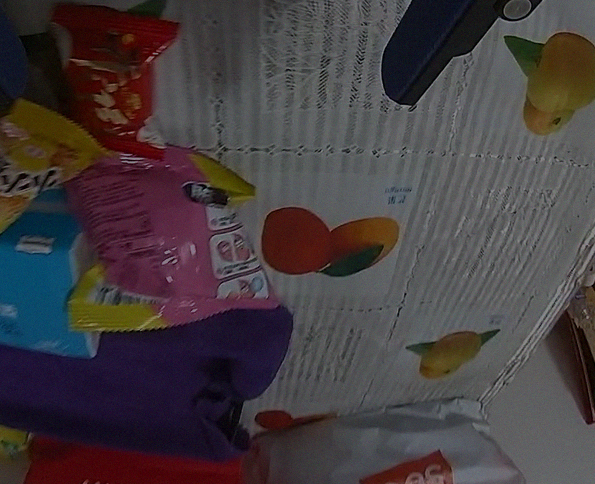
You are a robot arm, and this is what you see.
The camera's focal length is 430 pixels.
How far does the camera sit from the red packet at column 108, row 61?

6.0 in

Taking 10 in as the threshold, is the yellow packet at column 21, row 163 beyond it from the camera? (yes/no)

no

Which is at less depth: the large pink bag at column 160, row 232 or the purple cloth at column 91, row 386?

the large pink bag

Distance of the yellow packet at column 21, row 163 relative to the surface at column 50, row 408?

13.5 in

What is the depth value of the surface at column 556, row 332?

27.5 in

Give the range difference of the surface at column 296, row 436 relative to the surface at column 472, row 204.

6.4 in

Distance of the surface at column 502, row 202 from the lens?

9.8 in

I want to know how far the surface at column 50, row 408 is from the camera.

14.5 in

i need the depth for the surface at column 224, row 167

8.2 in

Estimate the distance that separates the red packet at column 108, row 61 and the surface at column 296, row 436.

15.1 in

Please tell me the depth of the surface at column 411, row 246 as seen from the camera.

10.4 in

